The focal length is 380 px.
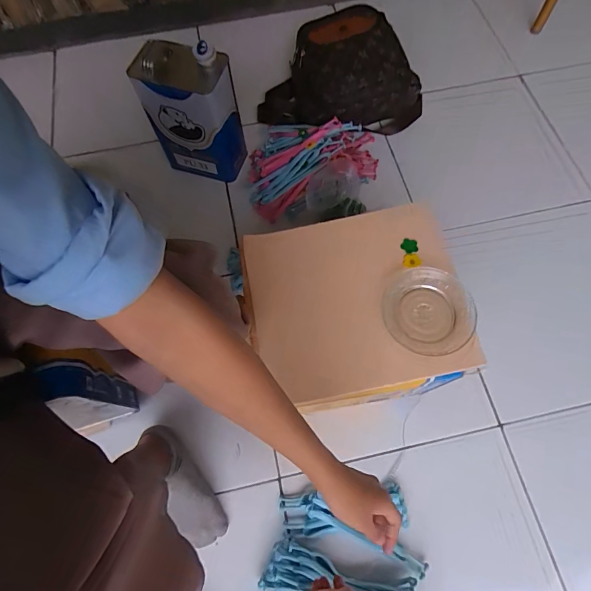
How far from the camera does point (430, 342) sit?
1.518 ft

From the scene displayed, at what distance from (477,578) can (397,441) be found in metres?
0.22

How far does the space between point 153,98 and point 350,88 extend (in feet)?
1.28

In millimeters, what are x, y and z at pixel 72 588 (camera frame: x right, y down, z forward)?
(-170, 223, 287)

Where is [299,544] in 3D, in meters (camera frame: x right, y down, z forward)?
(0.007, 0.388, 0.588)

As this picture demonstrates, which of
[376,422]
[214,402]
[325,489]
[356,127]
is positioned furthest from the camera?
[356,127]

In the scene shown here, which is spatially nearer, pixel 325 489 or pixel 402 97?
pixel 325 489

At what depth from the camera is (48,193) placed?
202 mm

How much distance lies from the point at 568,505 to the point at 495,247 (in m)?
0.51

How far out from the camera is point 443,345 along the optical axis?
45.5 cm

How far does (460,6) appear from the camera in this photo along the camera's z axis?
975 millimetres

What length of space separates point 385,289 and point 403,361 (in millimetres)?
96

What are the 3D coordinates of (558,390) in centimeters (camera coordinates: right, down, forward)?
(52.0, 18.9, 74.6)

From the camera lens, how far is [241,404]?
30.3 cm

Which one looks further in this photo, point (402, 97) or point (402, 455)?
point (402, 97)

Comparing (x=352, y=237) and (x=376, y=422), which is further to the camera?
(x=376, y=422)

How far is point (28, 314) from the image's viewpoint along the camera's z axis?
38.1 centimetres

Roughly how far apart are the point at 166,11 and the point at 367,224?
0.88m

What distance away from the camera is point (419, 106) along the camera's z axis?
856 mm

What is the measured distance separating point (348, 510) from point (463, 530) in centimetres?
35.1

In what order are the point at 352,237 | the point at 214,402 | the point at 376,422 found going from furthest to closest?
the point at 376,422 > the point at 352,237 > the point at 214,402

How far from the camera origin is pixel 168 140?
0.78 metres

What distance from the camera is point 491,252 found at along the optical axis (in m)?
0.83
